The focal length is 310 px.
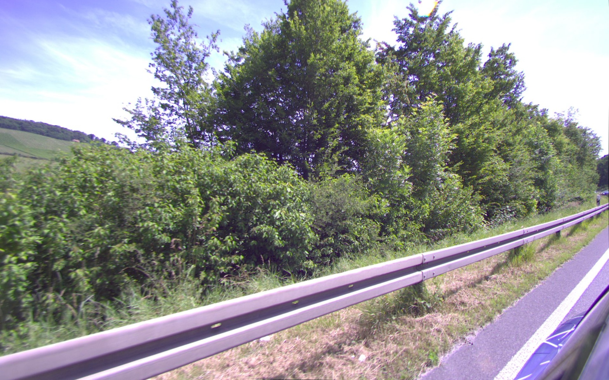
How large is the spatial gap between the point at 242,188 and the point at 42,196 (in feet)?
8.54

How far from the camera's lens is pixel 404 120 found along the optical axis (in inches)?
405

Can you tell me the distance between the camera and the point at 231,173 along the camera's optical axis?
5068 millimetres

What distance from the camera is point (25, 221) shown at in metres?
3.79

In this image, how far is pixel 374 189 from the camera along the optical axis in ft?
28.7

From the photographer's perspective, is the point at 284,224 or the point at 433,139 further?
the point at 433,139

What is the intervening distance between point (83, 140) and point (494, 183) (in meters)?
16.6

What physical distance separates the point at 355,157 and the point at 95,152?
694 cm

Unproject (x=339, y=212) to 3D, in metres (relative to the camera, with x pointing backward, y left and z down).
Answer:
(-6.66, -0.84, 0.53)

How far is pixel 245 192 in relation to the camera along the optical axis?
16.6 ft

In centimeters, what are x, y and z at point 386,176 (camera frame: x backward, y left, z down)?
(-861, -235, -27)

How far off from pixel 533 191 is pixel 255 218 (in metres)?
17.4

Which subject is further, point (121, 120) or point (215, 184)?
point (121, 120)

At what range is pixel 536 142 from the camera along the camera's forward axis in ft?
71.1

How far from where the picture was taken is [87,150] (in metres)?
5.06

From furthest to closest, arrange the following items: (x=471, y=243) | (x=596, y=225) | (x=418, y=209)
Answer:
1. (x=596, y=225)
2. (x=418, y=209)
3. (x=471, y=243)

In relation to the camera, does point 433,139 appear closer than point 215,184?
No

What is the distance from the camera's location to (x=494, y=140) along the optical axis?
1494 cm

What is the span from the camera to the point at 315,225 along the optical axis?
22.0ft

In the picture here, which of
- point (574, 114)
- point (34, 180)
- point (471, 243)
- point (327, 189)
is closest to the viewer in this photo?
point (34, 180)

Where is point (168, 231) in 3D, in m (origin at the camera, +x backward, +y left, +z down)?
(-4.36, 1.83, 0.60)

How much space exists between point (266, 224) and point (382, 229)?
13.7 ft

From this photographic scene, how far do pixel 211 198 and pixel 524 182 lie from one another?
17802 mm
